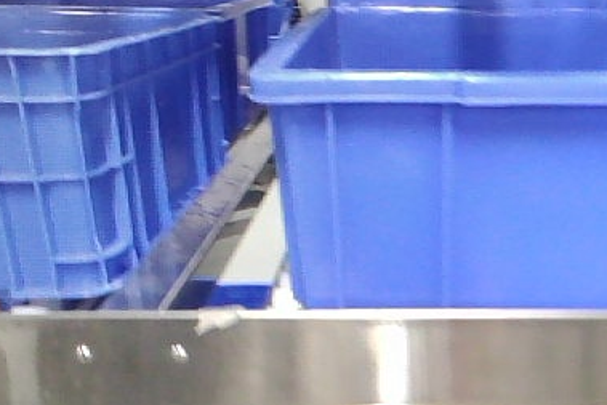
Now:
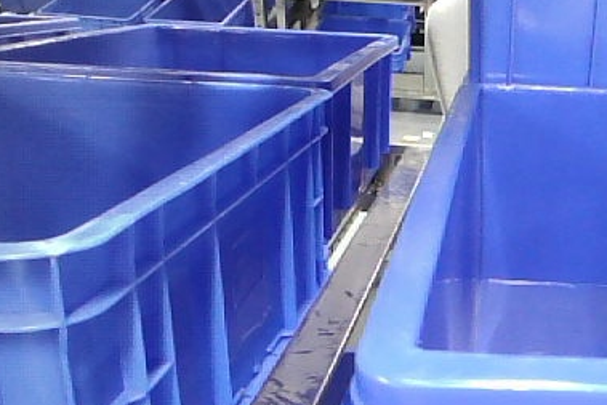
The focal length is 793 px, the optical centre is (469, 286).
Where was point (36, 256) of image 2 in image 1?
[62, 54]
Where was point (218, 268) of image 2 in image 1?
[154, 108]
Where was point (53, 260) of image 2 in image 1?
[71, 58]
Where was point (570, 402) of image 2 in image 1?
[356, 85]
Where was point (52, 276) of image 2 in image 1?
[70, 68]
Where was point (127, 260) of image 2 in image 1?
[107, 75]
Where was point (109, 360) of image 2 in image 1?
[99, 136]
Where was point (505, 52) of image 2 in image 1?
out of view
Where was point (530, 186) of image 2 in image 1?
hidden
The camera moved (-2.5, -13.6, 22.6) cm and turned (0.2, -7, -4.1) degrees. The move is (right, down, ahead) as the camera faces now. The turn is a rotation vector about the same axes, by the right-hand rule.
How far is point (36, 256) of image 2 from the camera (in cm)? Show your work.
Match in image 1: (62, 54)
Lens distortion: small
With the camera's turn undone = (62, 54) rotated by (-0.2, 7, 4.1) degrees = (194, 45)
Parallax in y = 45 − 256 = -211 px
Pixels from centre = 45 − 286 = -241 px
Depth = (focal length × move down − pixels from centre × move ahead) / parallax = (793 × (-13.6) − (-241) × 22.6) / (-211) = (-10784.8 − (-5446.6)) / (-211) = -5338.2 / (-211) = 25.3 cm
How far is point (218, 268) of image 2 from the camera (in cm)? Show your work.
Match in image 1: (154, 108)
Lens distortion: small
With the camera's turn undone = (154, 108) rotated by (-0.2, 7, 4.1) degrees = (274, 100)
Parallax in y = 100 − 268 = -168 px
Pixels from centre = 100 − 286 = -186 px
Depth = (focal length × move down − pixels from centre × move ahead) / parallax = (793 × (-13.6) − (-186) × 22.6) / (-168) = (-10784.8 − (-4203.6)) / (-168) = -6581.2 / (-168) = 39.2 cm
